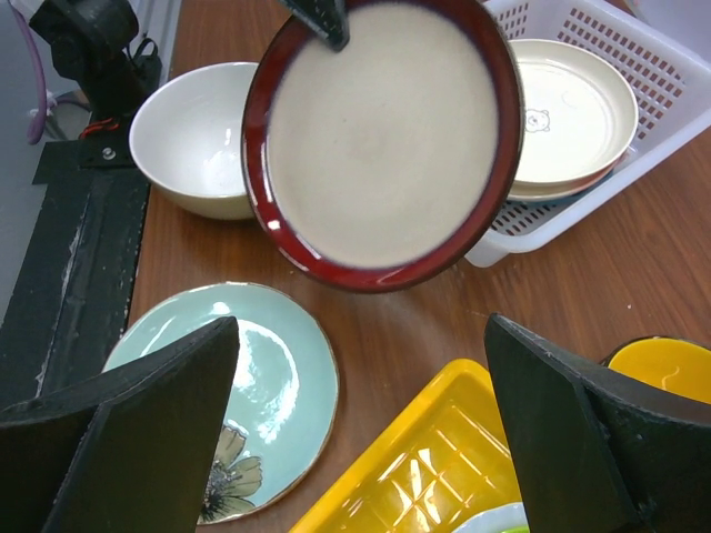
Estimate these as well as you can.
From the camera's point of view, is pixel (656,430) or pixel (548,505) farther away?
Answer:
pixel (548,505)
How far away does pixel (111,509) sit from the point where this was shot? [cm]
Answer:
roughly 7.6 centimetres
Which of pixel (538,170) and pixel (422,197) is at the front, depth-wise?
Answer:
pixel (422,197)
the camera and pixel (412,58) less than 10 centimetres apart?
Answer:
no
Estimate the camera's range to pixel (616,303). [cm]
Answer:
roughly 42.5 centimetres
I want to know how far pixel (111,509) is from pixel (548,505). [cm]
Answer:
roughly 9.0 centimetres
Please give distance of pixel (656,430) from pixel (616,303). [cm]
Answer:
roughly 41.7 centimetres
